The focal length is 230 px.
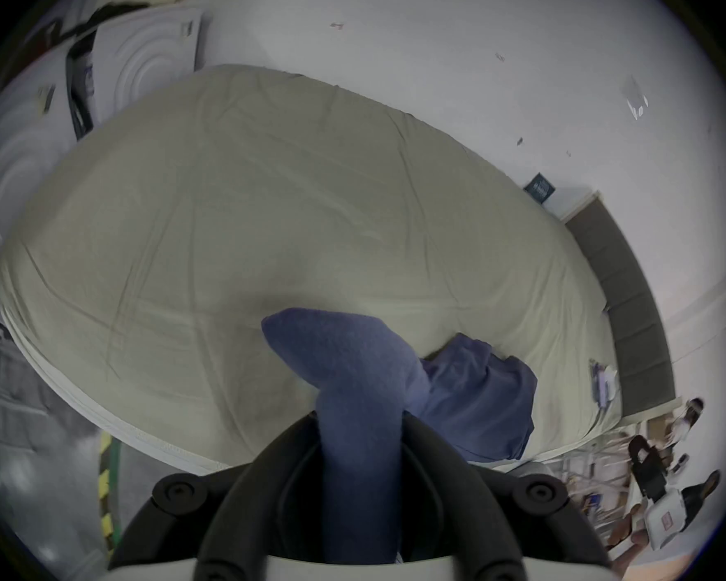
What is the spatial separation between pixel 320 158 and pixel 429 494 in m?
0.473

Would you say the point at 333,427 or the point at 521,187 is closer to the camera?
the point at 333,427

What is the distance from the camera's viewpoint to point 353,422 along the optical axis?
77 millimetres

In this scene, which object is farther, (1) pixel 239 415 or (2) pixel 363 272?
(2) pixel 363 272

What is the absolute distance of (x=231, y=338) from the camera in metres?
0.217

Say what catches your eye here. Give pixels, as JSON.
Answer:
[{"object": "blue cloth", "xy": [351, 388]}]

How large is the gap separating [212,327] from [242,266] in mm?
81

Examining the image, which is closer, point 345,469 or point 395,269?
point 345,469

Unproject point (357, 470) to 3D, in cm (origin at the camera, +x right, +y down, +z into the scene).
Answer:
(-0.2, 6.2, 6.5)

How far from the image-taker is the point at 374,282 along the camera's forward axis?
0.313m

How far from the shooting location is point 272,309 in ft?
0.812

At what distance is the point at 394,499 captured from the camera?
60mm

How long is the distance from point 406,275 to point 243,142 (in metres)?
0.383

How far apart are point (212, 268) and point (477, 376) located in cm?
36.1

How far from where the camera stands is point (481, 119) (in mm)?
794

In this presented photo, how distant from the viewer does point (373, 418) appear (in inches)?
3.11

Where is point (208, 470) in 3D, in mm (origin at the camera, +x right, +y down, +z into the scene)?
(-154, 177, 152)

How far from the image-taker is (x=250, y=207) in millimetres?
293
